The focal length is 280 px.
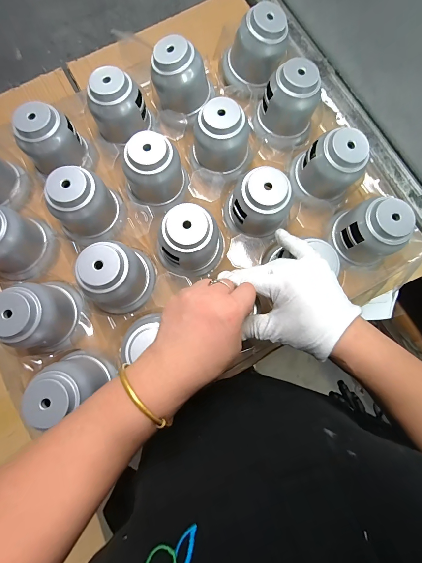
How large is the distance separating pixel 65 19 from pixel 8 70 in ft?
0.57

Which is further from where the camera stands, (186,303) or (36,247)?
(36,247)

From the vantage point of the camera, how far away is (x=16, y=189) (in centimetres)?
39.2

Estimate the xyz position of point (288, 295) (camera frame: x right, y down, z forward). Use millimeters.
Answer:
(70, 12, 251)

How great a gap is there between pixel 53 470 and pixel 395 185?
2.065 ft

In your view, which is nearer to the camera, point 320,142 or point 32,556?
point 32,556

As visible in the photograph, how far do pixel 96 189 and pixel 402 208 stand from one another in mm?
366

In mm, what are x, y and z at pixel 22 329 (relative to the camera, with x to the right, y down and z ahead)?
(-202, 51, 297)

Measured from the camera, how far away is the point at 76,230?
0.37 metres

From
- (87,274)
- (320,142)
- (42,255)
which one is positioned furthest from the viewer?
(42,255)

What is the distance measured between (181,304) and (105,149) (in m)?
0.33

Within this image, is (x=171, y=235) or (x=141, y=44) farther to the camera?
(x=141, y=44)

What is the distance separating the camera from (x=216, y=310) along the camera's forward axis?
0.22m

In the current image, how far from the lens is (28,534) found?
0.16 metres

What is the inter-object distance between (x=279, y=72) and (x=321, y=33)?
0.39 meters

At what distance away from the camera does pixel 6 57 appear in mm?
597

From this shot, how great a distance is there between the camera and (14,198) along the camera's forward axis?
1.252ft

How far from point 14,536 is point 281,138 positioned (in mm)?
478

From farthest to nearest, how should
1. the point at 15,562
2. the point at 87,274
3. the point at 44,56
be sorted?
the point at 44,56
the point at 87,274
the point at 15,562

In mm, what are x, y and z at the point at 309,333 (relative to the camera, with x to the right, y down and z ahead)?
(87, 46, 245)

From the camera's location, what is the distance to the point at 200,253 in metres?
0.34

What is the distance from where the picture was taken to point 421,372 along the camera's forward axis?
240 mm

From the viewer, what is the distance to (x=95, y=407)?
0.21 m
